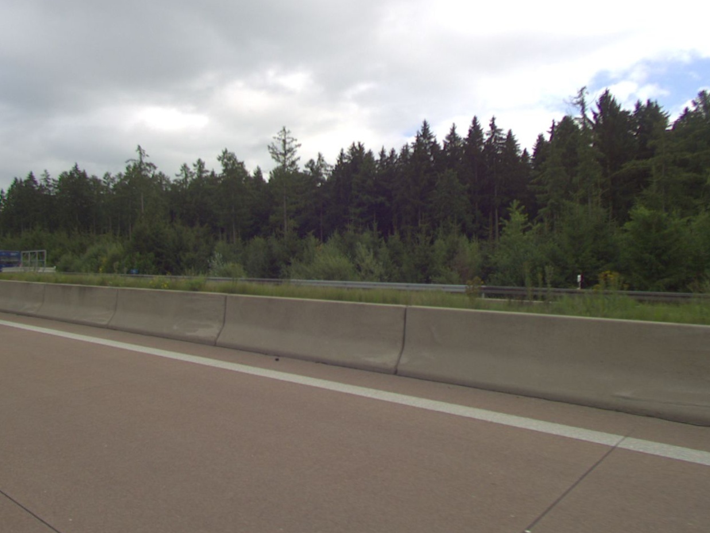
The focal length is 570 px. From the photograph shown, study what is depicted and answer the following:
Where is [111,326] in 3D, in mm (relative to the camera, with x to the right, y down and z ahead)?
(-4882, 1167, 11226)

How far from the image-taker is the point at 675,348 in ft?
17.6

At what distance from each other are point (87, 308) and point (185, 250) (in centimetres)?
6514

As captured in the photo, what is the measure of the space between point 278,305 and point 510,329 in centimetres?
357

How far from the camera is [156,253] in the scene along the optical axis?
75.8m

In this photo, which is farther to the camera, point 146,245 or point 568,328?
point 146,245

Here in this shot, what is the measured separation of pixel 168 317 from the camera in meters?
10.2

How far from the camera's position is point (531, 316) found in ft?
20.3

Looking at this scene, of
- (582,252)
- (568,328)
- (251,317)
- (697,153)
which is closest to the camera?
(568,328)

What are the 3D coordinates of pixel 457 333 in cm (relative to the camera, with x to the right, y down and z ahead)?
(116, 73, 667)

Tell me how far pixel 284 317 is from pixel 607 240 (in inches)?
1454

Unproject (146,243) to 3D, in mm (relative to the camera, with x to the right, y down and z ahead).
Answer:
(-28610, -3095, 76819)

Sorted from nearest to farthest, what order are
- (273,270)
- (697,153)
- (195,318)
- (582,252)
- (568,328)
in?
(568,328) < (195,318) < (582,252) < (273,270) < (697,153)

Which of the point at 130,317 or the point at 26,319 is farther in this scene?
the point at 26,319

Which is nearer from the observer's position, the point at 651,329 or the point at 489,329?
the point at 651,329

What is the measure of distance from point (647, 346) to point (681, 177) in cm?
6785

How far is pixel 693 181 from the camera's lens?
75020 mm

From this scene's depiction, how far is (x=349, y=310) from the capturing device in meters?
7.66

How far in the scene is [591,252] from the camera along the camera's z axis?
1562 inches

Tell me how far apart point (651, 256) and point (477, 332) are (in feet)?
110

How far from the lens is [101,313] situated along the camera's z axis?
38.6 feet

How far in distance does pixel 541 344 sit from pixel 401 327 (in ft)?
5.59

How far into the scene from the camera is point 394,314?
23.6 feet
